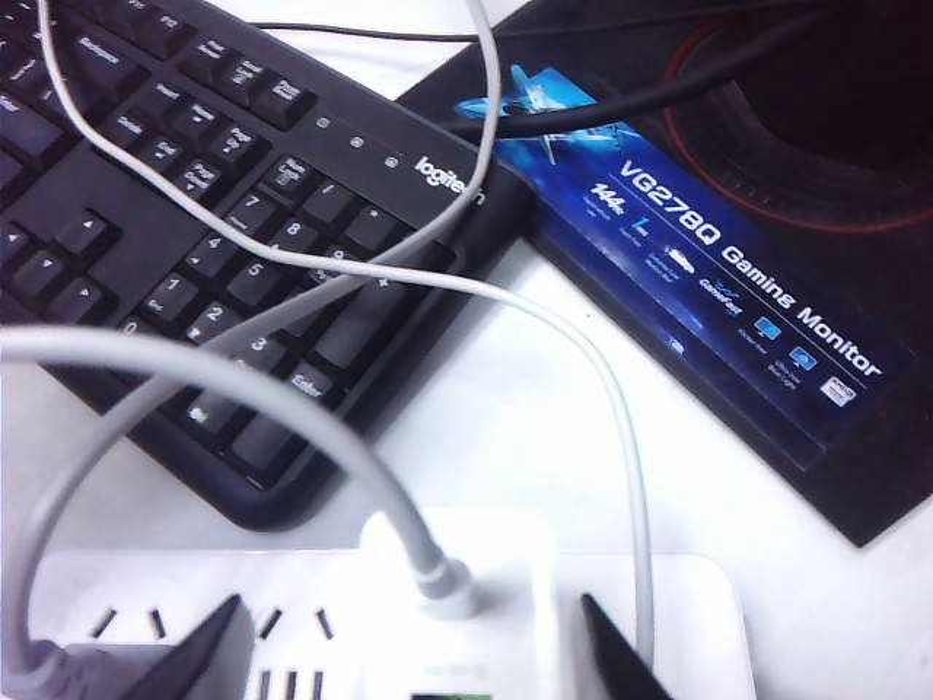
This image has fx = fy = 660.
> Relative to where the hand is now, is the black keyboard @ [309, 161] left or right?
Left.
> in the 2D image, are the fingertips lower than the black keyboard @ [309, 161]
Yes.
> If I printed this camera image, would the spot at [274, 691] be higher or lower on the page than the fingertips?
Lower.
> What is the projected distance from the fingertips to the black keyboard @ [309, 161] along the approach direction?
17.4 centimetres.
